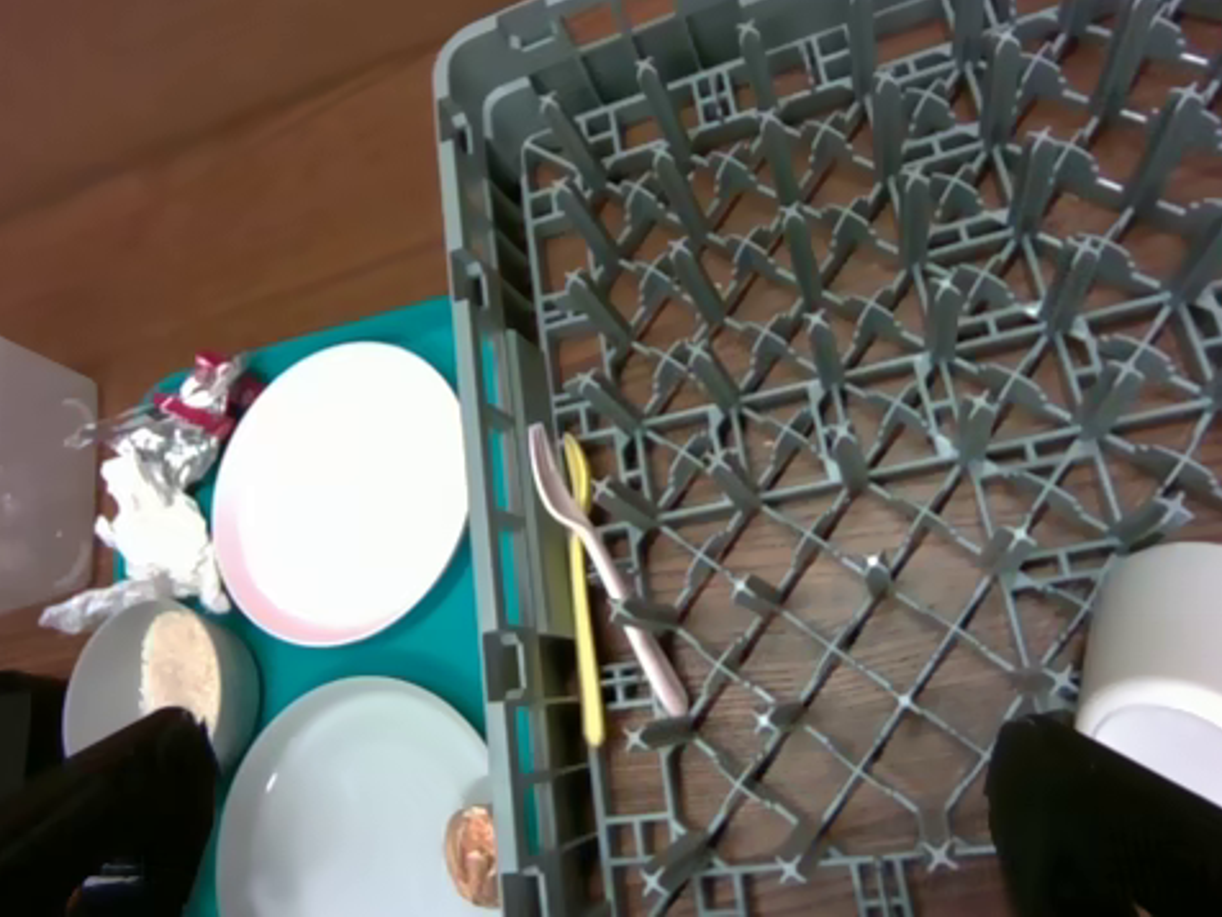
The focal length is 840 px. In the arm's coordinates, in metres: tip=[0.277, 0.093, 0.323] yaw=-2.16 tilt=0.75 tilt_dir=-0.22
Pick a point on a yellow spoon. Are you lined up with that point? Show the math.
Yellow spoon: pixel (568, 443)
Spot straight below the gripper: (825, 696)
Gap right in the picture ≈ -0.125 m
Gap up in the picture ≈ 0.129 m
Picture right, in the arm's axes = (cos(yaw), sin(yaw)) = (cos(-2.16), sin(-2.16)) = (-0.556, -0.831)
Picture up, in the arm's axes = (-sin(yaw), cos(yaw)) = (0.831, -0.556)
Move = gap right * picture right + gap up * picture up = -0.125 * (-0.556, -0.831) + 0.129 * (0.831, -0.556) = (0.177, 0.032) m
Target = tip + move = (0.277, 0.093) + (0.177, 0.032) = (0.454, 0.125) m
Length of the move = sqrt(0.177^2 + 0.032^2) = 0.180 m
Lined up (within 0.02 m)? 0.180 >= 0.02, so no
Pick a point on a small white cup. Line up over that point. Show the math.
Small white cup: pixel (1213, 635)
Spot straight below the gripper: (825, 696)
Gap right in the picture ≈ 0.131 m
Gap up in the picture ≈ 0.022 m
Picture right, in the arm's axes = (cos(yaw), sin(yaw)) = (cos(-2.16), sin(-2.16)) = (-0.556, -0.831)
Picture up, in the arm's axes = (-sin(yaw), cos(yaw)) = (0.831, -0.556)
Move = gap right * picture right + gap up * picture up = 0.131 * (-0.556, -0.831) + 0.022 * (0.831, -0.556) = (-0.055, -0.121) m
Target = tip + move = (0.277, 0.093) + (-0.055, -0.121) = (0.222, -0.028) m
Length of the move = sqrt((-0.055)^2 + (-0.121)^2) = 0.133 m
Lined up already (within 0.02 m)? 0.133 >= 0.02, so no
